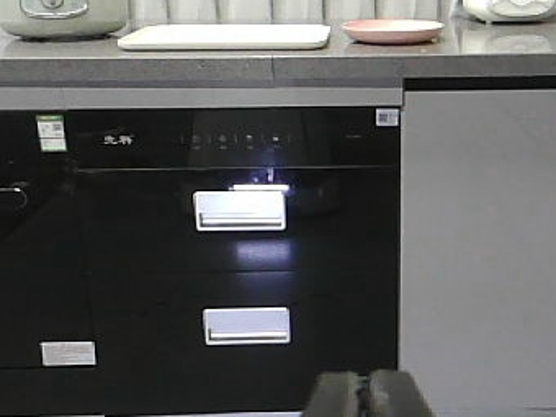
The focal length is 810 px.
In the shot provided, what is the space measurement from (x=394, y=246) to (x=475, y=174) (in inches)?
7.92

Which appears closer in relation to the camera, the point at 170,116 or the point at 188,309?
the point at 170,116

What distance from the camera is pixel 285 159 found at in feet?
4.80

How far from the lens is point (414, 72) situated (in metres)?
1.38

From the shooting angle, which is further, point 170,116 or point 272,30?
point 272,30

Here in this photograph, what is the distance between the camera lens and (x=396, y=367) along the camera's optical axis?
1588 mm

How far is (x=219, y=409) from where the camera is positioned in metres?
1.65

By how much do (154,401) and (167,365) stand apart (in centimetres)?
8.8

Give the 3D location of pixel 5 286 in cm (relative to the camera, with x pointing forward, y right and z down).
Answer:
(158.0, -50.0, 14.7)

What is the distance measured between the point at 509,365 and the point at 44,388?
914 millimetres

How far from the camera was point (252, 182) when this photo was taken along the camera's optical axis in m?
1.48

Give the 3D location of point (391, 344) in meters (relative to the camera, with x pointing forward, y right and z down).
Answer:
(1.572, 0.223, 0.267)

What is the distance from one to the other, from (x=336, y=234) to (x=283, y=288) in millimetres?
149

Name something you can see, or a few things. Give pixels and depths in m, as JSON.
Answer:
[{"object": "tray", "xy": [224, 33], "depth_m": 1.625}]

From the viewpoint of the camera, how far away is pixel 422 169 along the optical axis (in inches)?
56.87

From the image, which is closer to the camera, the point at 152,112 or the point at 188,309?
the point at 152,112

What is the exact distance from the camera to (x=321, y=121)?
143.4 centimetres

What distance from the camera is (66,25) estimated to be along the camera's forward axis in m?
1.60
